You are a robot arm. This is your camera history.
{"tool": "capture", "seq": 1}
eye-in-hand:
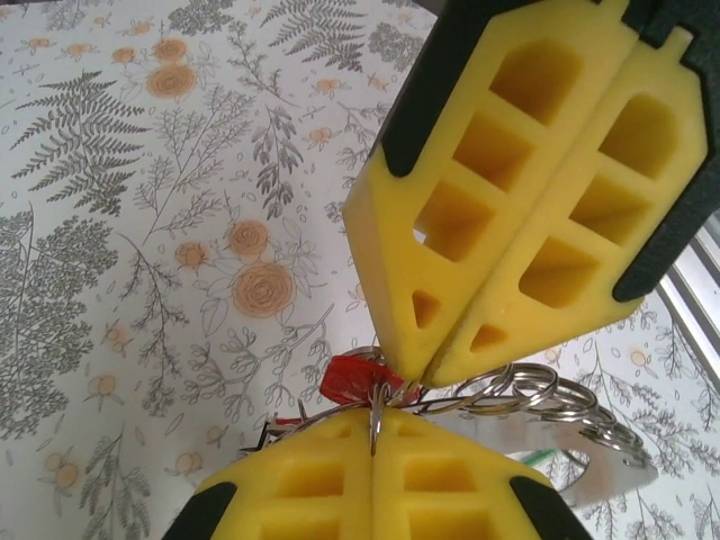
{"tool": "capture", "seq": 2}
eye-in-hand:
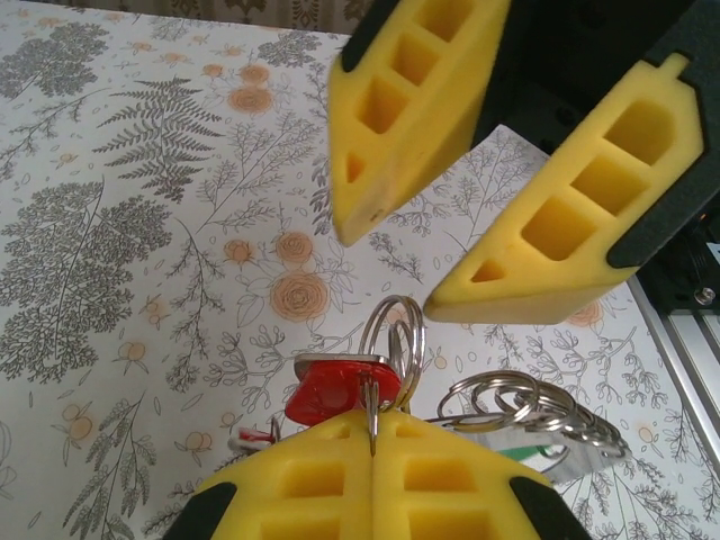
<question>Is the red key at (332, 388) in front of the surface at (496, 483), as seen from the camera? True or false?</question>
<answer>False</answer>
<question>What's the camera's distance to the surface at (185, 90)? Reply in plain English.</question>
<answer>Around 0.402 m.</answer>
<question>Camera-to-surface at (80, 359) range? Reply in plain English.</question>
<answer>Depth: 0.253 m.</answer>
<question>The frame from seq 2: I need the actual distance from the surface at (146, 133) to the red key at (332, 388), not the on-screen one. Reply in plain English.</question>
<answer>It comes to 0.341 m.</answer>
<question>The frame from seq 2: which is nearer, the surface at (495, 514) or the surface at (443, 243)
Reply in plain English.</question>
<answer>Looks like the surface at (495, 514).</answer>
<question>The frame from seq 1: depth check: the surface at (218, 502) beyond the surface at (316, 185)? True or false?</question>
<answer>False</answer>
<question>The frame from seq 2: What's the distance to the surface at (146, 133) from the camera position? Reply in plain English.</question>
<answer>It's about 0.364 m away.</answer>
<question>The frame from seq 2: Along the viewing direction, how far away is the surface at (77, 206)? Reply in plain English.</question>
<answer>That's 0.313 m.</answer>
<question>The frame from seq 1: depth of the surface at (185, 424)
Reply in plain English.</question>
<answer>Estimated at 0.242 m.</answer>
